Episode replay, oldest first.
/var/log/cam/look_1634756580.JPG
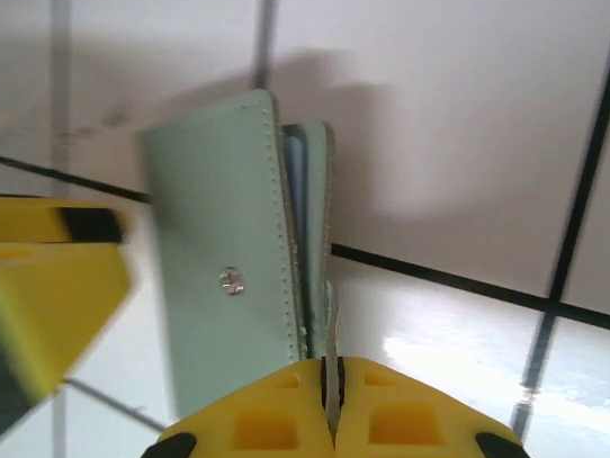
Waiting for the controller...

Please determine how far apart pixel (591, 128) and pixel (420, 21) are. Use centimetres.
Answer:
About 5.3 centimeters, straight-line.
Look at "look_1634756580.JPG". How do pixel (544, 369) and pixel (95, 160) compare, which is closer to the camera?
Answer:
Pixel (544, 369) is the nearer one.
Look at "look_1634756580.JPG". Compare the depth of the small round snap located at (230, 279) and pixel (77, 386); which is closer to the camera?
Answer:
The nearer one is the small round snap located at (230, 279).
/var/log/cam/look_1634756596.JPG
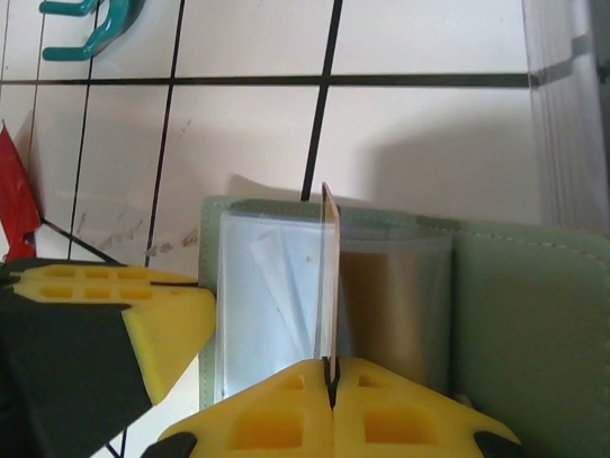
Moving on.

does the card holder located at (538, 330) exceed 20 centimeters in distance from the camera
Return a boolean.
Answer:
False
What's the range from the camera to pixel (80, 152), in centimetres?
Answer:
Approximately 28.9 centimeters.
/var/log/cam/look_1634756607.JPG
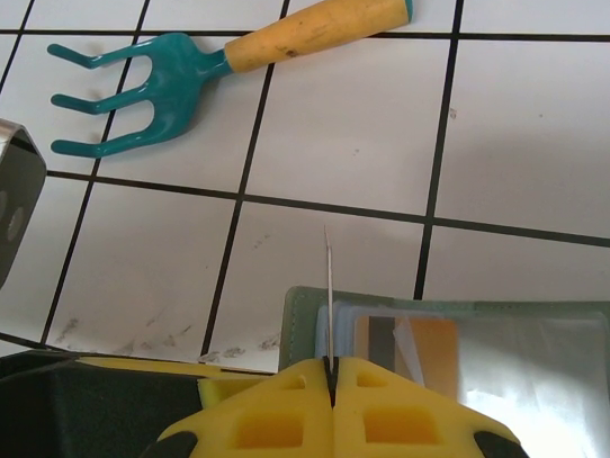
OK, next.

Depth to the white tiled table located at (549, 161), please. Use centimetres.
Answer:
19.9 centimeters from the camera.
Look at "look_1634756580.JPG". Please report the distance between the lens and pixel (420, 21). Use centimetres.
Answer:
Around 12.0 centimeters.
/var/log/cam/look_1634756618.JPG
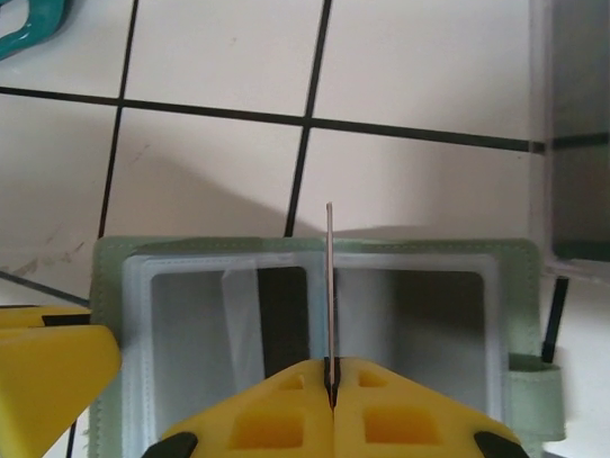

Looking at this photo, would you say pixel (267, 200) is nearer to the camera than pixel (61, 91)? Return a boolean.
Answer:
True
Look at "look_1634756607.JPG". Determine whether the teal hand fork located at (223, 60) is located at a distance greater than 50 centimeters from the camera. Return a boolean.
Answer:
False
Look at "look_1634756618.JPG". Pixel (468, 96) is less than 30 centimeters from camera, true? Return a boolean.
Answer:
True
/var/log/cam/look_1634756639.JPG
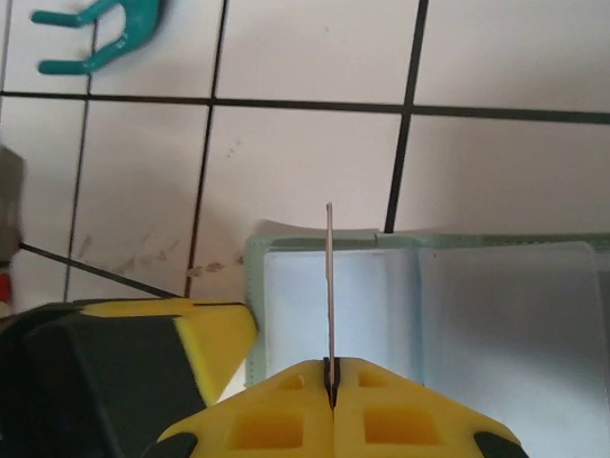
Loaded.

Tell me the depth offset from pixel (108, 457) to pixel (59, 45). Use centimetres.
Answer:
Pixel (59, 45) is farther by 13.1 centimeters.
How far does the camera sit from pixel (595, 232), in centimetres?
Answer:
The depth is 13.5 centimeters.
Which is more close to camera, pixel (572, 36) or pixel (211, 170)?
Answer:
Pixel (572, 36) is closer.
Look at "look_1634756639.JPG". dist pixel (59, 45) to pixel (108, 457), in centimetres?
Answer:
I'd say 25.0 centimeters.
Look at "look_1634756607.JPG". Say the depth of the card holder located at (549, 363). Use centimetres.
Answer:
It's about 18.1 centimeters away.
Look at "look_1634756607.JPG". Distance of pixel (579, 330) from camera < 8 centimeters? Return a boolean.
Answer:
False
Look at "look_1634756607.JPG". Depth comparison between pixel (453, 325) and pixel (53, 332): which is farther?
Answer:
Pixel (53, 332) is the farther one.
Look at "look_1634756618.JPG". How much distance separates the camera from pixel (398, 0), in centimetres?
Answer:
I'd say 16.2 centimeters.
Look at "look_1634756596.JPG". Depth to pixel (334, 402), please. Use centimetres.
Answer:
It's 7.2 centimeters away.
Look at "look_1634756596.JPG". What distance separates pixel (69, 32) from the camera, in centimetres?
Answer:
30.7 centimeters, roughly.
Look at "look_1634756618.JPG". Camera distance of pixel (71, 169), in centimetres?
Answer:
I'd say 22.9 centimeters.
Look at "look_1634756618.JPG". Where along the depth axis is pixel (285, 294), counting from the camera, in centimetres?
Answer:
Its depth is about 16.7 centimeters.
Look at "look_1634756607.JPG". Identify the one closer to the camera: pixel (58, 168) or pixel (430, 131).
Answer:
It looks like pixel (430, 131) is nearer.
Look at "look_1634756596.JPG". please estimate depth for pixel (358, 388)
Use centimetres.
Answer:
Roughly 7.6 centimeters.
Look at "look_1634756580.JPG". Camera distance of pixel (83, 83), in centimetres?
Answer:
Maybe 18.4 centimeters.
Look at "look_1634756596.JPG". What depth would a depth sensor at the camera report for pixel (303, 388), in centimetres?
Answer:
7.8 centimeters, roughly.
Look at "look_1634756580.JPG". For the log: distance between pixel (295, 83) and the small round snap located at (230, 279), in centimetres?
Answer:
That's roughly 6.4 centimeters.
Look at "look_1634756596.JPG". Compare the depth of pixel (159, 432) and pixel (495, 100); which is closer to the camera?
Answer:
Pixel (495, 100), it seems.
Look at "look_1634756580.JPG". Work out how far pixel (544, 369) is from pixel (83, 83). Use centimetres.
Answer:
Somewhere around 19.6 centimeters.
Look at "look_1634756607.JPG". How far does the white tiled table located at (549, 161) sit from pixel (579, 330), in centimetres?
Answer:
Looks like 7.6 centimeters.
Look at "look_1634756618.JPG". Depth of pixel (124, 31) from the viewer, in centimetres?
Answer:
It's 21.5 centimeters away.
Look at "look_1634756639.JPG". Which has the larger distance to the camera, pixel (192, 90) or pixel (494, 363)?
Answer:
Farther: pixel (192, 90)
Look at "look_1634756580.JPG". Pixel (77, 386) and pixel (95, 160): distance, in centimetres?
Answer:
Straight line: 11.2 centimeters.
